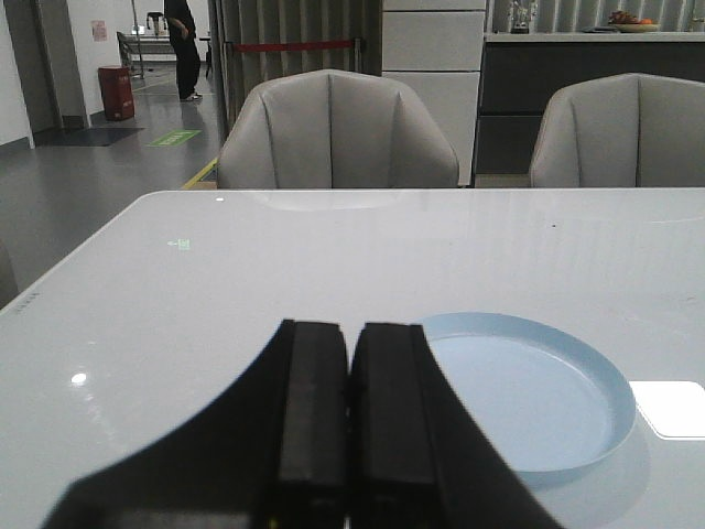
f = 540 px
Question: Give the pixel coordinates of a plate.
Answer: x=529, y=390

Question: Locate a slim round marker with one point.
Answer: I can't see the slim round marker here.

